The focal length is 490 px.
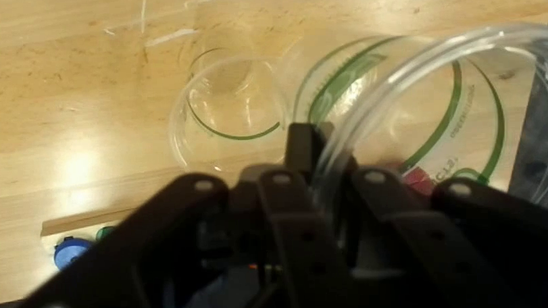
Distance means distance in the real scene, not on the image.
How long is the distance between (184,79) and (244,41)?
0.184ft

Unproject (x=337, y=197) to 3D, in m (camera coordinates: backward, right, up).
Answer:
(-0.148, 0.019, -0.013)

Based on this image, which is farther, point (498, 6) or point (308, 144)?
point (498, 6)

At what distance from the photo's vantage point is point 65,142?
1.289ft

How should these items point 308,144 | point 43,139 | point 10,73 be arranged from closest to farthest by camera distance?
point 308,144
point 10,73
point 43,139

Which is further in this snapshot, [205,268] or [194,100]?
[194,100]

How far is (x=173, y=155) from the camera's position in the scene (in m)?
0.42

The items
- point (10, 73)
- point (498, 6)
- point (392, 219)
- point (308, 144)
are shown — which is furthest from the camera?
point (498, 6)

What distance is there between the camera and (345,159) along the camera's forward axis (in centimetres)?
14.8

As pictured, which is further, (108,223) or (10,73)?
(108,223)

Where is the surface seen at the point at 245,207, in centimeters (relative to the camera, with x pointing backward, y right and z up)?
(-12.6, -0.7, -1.4)

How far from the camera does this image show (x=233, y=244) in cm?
12.6

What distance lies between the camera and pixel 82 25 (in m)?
0.34

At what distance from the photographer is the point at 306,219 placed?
108 millimetres

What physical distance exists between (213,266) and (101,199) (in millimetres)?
335

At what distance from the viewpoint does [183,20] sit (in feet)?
1.18

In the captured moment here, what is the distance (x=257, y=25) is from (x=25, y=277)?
0.33 m

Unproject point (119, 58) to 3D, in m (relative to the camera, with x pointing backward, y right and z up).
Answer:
(-0.364, -0.118, 0.073)

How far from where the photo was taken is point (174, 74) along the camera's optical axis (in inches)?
15.02

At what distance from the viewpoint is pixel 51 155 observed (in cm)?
39.6

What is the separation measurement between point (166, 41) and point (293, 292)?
0.31 metres

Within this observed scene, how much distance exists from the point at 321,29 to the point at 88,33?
7.01 inches

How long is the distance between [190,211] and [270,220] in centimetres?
2.1
